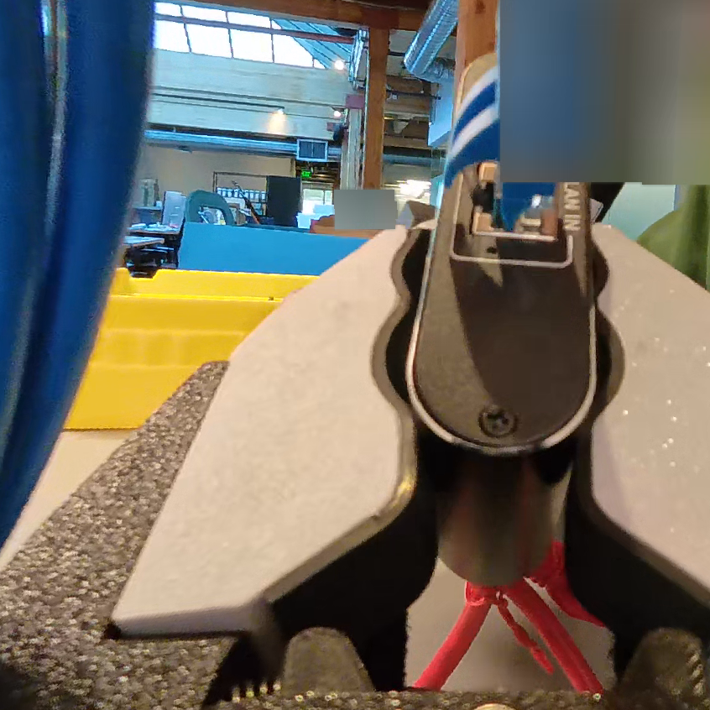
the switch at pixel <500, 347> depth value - 9 cm
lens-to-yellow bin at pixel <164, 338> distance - 54 cm
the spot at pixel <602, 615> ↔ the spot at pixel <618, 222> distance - 428 cm
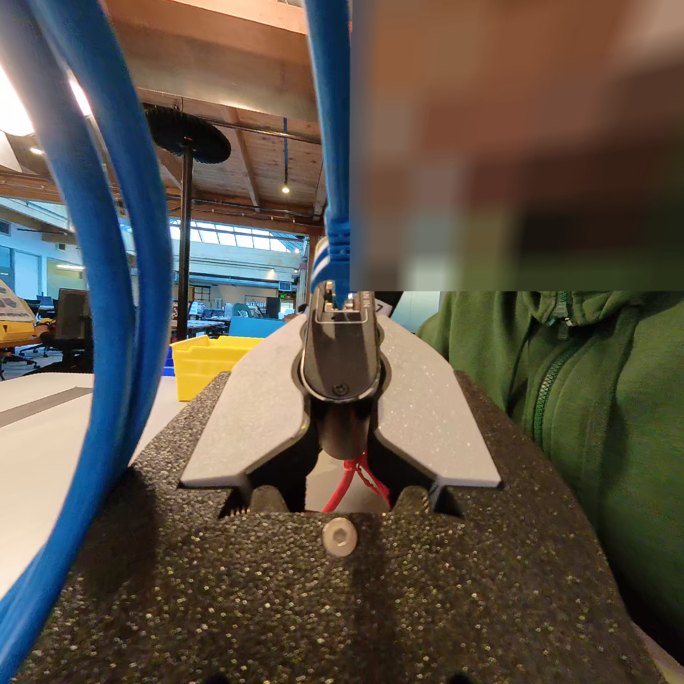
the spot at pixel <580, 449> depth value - 22 cm
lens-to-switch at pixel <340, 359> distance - 9 cm
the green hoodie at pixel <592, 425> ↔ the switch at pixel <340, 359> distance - 23 cm
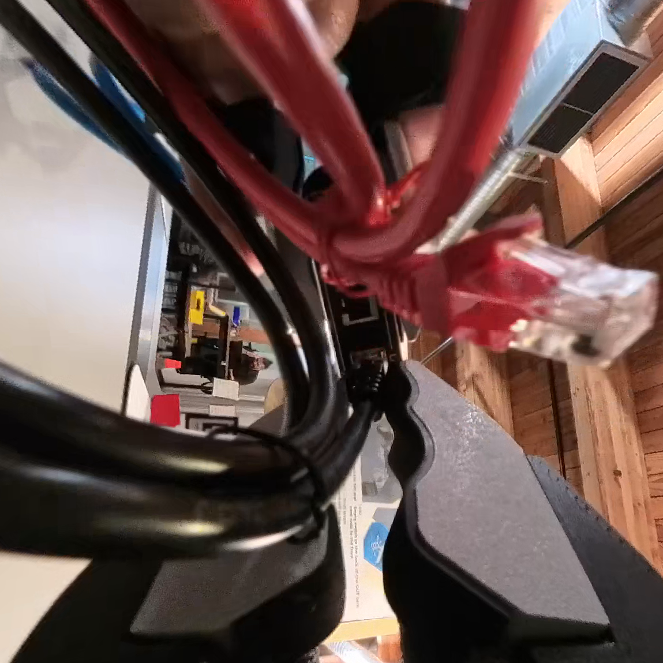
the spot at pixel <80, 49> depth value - 28 cm
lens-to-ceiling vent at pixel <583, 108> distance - 271 cm
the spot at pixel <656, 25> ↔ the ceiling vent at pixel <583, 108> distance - 105 cm
